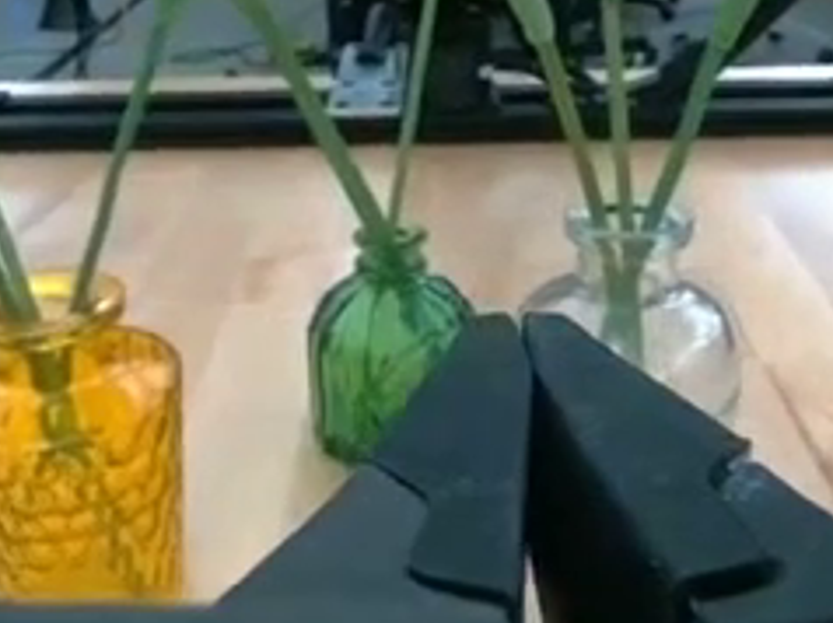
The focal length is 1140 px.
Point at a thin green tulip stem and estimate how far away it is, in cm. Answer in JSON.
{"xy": [152, 61], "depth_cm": 30.4}
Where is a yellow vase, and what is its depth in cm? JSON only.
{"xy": [50, 411], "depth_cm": 31.5}
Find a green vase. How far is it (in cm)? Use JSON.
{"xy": [386, 323], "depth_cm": 40.9}
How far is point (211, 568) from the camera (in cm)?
36.9
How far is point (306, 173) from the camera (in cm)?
72.4
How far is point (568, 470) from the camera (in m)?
0.082
